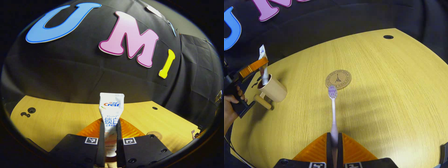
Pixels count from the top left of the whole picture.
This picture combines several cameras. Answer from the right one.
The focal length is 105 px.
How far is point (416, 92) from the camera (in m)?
0.215
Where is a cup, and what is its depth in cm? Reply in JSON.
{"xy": [273, 89], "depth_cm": 33.7}
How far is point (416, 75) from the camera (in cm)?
24.4
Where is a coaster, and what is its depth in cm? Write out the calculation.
Pixel: (338, 79)
Opposite edges: (325, 80), (351, 80)
Apparent span = 351 - 325 = 26 px
Physical span ≈ 9.1 cm
Depth = focal length × physical span / apparent span = 105 × 9.1 / 26 = 36.8 cm
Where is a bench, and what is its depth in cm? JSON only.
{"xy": [401, 99], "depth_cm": 22.4}
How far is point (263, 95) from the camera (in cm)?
32.0
